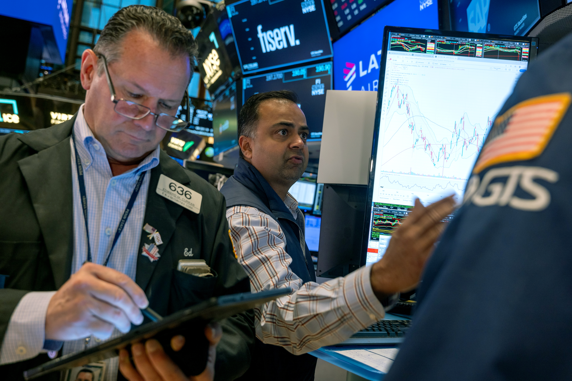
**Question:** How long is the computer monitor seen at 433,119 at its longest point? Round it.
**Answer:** 56 centimetres

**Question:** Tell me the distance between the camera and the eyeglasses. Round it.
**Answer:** 96 centimetres

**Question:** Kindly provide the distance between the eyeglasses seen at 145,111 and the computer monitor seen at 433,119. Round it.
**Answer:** 63 centimetres

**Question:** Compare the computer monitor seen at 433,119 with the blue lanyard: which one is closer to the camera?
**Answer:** The blue lanyard

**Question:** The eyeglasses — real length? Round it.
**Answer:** 15 centimetres

